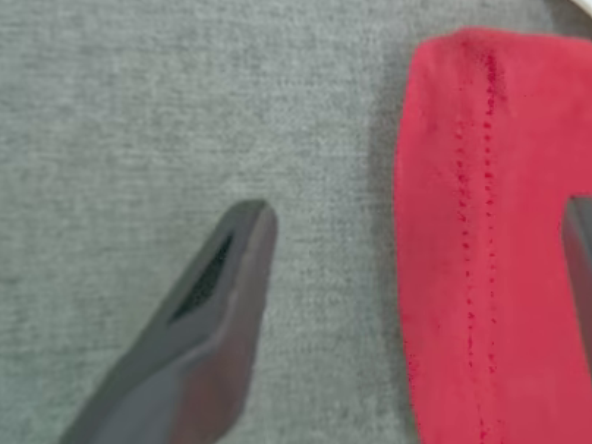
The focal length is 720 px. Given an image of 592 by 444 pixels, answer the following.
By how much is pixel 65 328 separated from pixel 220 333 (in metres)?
0.048

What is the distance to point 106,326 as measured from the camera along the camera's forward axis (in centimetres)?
12.4

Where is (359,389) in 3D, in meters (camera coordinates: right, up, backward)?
(0.011, -0.028, -0.130)

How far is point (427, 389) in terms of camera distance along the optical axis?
0.127 metres

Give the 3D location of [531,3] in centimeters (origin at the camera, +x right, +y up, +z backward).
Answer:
(5.1, 4.8, -14.9)

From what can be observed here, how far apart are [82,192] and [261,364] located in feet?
0.135

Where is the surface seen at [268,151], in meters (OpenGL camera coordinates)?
(-0.005, 0.013, -0.133)

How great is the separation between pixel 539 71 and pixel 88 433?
0.100m

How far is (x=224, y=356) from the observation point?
0.281ft

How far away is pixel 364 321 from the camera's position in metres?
0.132

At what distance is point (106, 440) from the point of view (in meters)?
0.073

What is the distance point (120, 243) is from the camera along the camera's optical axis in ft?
0.414

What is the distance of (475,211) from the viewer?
12.6cm

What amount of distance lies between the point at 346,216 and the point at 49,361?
53 mm

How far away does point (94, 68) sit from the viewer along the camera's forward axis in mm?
129

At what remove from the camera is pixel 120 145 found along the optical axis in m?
0.128

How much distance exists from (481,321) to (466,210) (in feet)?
0.063

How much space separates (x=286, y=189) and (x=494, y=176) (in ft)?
0.124
